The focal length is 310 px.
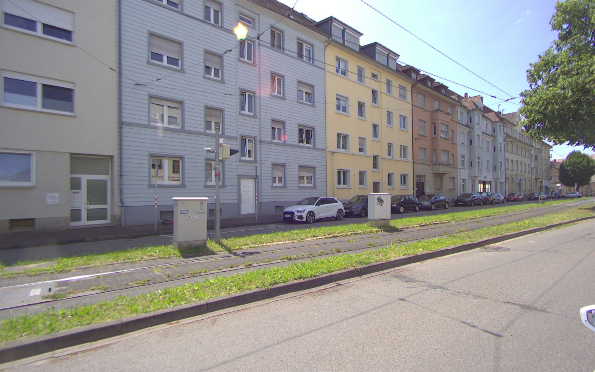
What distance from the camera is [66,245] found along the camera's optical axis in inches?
403

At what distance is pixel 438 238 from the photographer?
921 centimetres

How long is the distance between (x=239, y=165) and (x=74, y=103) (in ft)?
28.6

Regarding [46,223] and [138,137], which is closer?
[46,223]

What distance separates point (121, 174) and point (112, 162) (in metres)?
0.66

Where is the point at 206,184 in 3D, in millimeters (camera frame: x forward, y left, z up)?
(17507, 5344, 201)

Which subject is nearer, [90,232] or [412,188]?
[90,232]

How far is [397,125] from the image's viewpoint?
32.5 metres

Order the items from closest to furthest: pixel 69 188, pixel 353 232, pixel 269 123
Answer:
pixel 353 232, pixel 69 188, pixel 269 123

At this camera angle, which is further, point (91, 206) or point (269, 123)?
point (269, 123)

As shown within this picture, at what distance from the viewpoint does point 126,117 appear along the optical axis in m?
14.8

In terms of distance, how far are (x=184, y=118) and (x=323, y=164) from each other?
37.4 ft

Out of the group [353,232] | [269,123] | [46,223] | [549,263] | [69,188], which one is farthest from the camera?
[269,123]

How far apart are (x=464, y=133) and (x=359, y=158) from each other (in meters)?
27.0

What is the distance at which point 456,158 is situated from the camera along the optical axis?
4337 cm

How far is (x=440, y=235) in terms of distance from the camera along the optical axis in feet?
32.7

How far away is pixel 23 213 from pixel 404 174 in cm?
3121

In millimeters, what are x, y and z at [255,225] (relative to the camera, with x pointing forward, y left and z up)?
(15209, 2200, -1803)

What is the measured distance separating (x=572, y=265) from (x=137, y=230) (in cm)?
1435

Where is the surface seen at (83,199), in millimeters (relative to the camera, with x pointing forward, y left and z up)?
(14171, 10031, -503)

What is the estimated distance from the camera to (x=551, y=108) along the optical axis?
22487 mm

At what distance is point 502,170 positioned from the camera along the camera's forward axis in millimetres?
60301

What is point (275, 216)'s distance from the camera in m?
19.1
